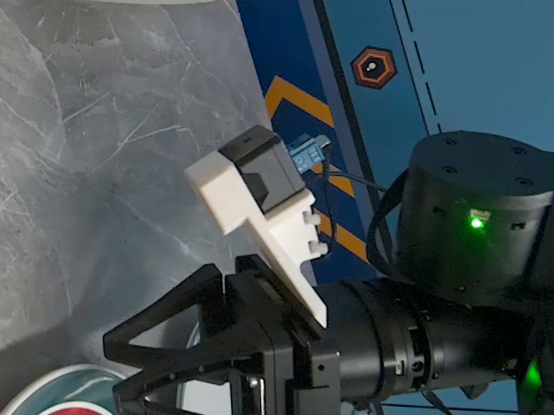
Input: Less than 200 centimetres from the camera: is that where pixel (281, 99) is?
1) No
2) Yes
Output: 2
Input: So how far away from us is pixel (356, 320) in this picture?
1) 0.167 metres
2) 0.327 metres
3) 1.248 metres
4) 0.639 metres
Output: 2
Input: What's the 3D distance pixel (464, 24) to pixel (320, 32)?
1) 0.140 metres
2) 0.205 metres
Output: 1
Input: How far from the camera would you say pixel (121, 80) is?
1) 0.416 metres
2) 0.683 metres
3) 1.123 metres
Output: 1
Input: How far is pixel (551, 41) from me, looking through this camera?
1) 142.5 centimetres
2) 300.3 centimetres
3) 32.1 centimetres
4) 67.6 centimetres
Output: 4
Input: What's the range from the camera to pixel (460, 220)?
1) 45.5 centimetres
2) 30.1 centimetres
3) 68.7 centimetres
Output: 2
